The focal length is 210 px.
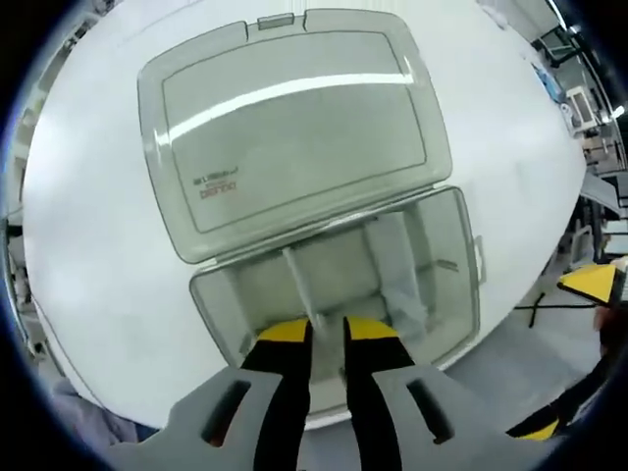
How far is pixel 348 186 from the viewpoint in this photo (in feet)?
0.35

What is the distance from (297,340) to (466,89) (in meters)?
0.30

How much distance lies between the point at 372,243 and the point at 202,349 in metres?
0.16

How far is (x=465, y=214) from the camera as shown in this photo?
109mm

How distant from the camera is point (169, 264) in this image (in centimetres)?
12.6

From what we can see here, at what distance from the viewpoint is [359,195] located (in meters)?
0.11

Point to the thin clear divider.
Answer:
[297,283]

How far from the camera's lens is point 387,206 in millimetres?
102

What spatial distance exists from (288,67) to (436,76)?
184 millimetres

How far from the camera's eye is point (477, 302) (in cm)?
11.2

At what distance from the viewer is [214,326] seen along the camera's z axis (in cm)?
9.0

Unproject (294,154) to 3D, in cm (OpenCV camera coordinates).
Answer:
(-1.4, -3.7, 9.9)

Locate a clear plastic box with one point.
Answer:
(463, 294)

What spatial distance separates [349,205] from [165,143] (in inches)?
4.04

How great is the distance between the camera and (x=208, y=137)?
0.281ft

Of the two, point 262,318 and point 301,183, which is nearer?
point 301,183

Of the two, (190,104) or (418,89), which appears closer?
(190,104)

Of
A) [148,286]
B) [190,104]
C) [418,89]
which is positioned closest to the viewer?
[190,104]

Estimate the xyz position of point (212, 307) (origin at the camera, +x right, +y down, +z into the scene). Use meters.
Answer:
(-0.058, 0.042, 0.093)
